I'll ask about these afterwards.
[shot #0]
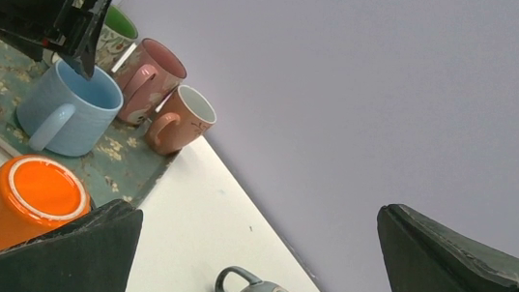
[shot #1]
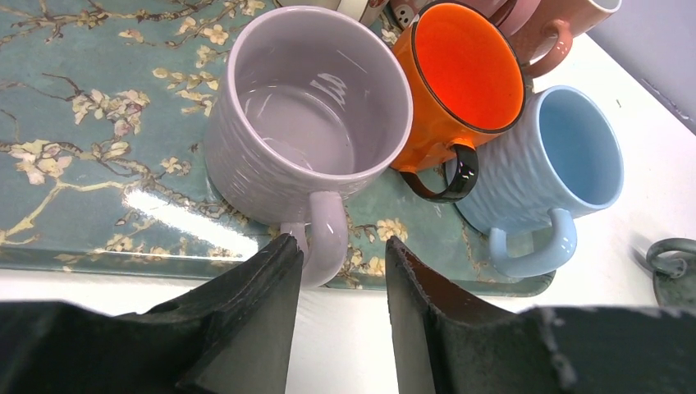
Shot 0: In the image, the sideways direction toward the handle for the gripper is left.
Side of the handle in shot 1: right.
